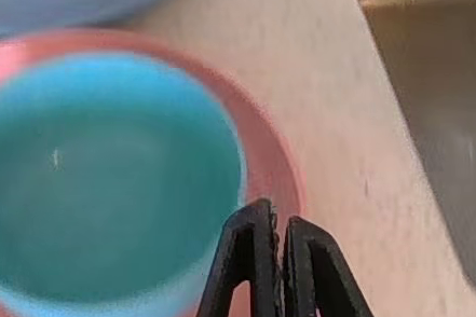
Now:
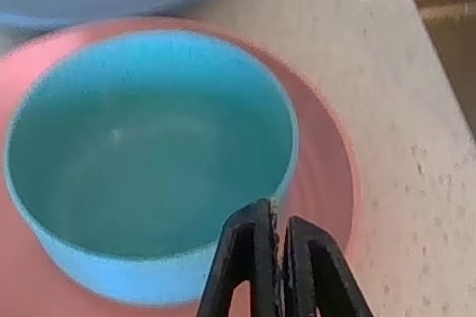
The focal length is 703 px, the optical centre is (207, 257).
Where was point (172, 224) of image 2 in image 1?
[116, 253]
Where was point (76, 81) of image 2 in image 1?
[14, 102]
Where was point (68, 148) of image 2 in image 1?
[7, 171]
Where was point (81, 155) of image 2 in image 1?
[21, 179]
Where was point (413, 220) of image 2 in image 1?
[360, 246]
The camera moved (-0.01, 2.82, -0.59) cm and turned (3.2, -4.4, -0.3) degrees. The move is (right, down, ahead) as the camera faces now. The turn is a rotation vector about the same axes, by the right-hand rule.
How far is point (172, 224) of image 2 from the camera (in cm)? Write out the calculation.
Same point in image 1: (116, 253)
Lens distortion: small
Without the rotation = (116, 253) rotated by (-3.2, 4.4, 0.3) degrees = (170, 292)
Shift in y = 292 - 224 = 68 px
Pixels from centre = 292 - 257 = 35 px
Depth = (focal length · move down - pixels from centre · move ahead) / shift = (703 · 2.82 - 35 · (-0.59)) / 68 = (1982.46 - (-20.65)) / 68 = 2003.11 / 68 = 29.5 cm
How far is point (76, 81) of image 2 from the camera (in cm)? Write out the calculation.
Same point in image 1: (14, 102)
Lens distortion: small
Without the rotation = (14, 102) rotated by (-3.2, 4.4, 0.3) degrees = (73, 144)
Shift in y = 144 - 81 = 63 px
Pixels from centre = 144 - 257 = -113 px
Depth = (focal length · move down - pixels from centre · move ahead) / shift = (703 · 2.82 - (-113) · (-0.59)) / 63 = (1982.46 - 66.67) / 63 = 1915.79 / 63 = 30.4 cm
